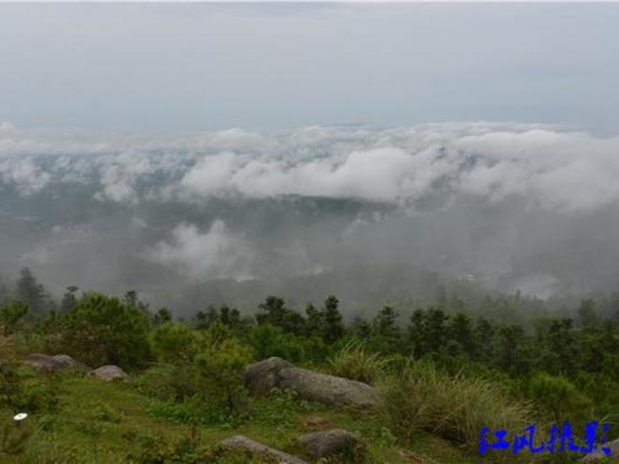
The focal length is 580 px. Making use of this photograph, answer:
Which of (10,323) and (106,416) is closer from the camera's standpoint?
(106,416)

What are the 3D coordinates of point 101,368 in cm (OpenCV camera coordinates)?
(-450, 295, 1250)

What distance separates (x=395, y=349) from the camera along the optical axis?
112 ft

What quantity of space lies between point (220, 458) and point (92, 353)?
9337 millimetres

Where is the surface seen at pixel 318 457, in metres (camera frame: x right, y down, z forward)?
(0.11, 2.67, 6.84)

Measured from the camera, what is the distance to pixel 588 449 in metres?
8.76

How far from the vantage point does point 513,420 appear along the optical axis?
325 inches

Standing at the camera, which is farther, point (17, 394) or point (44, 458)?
point (17, 394)

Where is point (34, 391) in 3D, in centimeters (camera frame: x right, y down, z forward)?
(-385, 223, 809)

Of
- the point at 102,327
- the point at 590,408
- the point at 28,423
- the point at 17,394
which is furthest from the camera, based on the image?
the point at 102,327

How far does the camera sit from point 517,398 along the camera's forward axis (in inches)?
449

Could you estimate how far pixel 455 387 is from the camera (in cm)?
884

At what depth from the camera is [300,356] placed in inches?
557

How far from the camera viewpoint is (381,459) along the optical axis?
706 cm

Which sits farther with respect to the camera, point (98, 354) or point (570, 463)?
point (98, 354)

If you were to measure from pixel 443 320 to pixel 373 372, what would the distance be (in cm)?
3121

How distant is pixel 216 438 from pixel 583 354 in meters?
38.8

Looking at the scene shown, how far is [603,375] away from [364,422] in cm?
2372

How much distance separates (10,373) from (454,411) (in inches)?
248

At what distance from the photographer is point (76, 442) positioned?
6595 mm

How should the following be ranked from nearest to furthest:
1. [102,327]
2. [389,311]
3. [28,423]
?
[28,423]
[102,327]
[389,311]

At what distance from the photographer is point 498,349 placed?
1844 inches

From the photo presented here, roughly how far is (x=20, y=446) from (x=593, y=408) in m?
12.8
